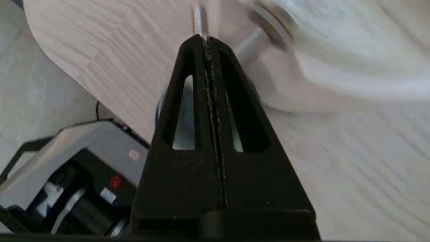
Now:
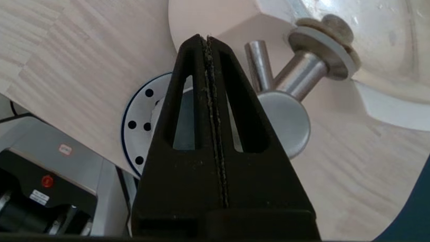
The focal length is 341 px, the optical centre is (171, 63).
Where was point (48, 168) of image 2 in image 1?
[117, 170]
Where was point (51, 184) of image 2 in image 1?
[118, 184]
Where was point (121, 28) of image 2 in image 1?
[170, 33]
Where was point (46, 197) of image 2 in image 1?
[113, 197]
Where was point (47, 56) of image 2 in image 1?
[109, 52]
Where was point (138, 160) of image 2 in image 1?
hidden
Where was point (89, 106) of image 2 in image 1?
[137, 95]
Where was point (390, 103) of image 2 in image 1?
[320, 65]
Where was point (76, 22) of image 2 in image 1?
[134, 26]
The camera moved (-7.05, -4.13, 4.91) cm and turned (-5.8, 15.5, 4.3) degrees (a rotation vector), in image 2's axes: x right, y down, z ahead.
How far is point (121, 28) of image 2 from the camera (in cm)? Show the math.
Same point in image 1: (170, 33)
Lens distortion: small
Corrected for the turn = (170, 33) rotated by (5.8, -15.5, -4.3) degrees = (71, -1)
Disparity in x = 71 - 121 = -50 px
Pixels from centre = 71 - 171 = -100 px
Depth = (focal length * move right - pixels from centre * move ahead) / disparity = (341 * (-7.05) - (-100) * 4.91) / (-50) = (-2404.05 - (-491)) / (-50) = -1913.05 / (-50) = 38.3 cm
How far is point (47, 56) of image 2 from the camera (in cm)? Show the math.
Same point in image 1: (109, 52)
Lens distortion: small
Corrected for the turn = (109, 52) rotated by (5.8, -15.5, -4.3) degrees = (3, 23)
Disparity in x = 3 - 47 = -44 px
Pixels from centre = 3 - 171 = -168 px
Depth = (focal length * move right - pixels from centre * move ahead) / disparity = (341 * (-7.05) - (-168) * 4.91) / (-44) = (-2404.05 - (-824.88)) / (-44) = -1579.17 / (-44) = 35.9 cm
